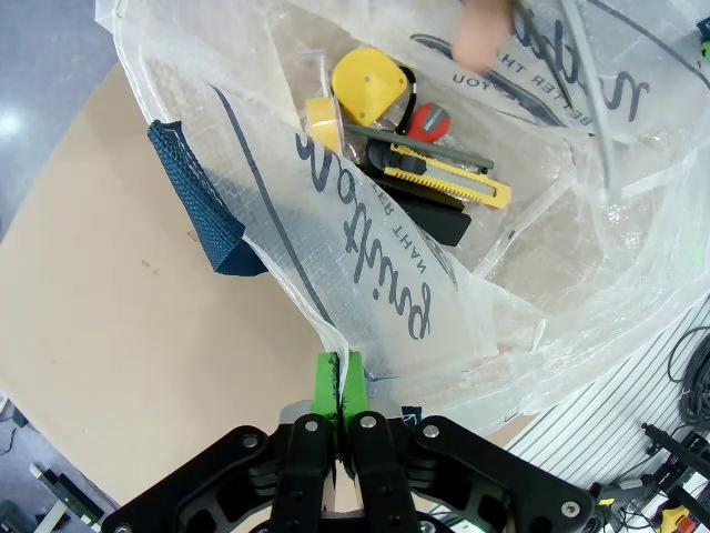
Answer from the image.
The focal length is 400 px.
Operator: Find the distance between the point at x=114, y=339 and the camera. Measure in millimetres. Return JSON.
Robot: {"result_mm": 375}
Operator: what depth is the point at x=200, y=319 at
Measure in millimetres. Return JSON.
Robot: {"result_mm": 377}
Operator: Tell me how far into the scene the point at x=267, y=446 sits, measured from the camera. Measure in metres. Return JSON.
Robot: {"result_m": 0.099}
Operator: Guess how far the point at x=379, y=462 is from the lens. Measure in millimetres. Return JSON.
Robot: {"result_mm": 90}
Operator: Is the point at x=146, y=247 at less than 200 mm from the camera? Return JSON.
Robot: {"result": false}
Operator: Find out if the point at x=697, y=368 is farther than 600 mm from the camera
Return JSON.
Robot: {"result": false}
